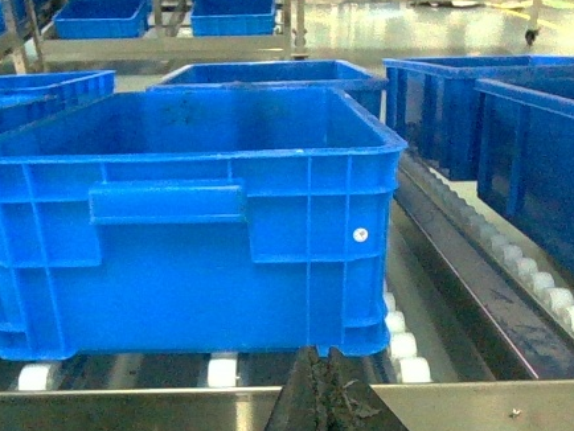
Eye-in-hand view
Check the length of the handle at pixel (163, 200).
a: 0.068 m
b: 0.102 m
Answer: b
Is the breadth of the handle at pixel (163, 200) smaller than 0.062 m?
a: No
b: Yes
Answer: b
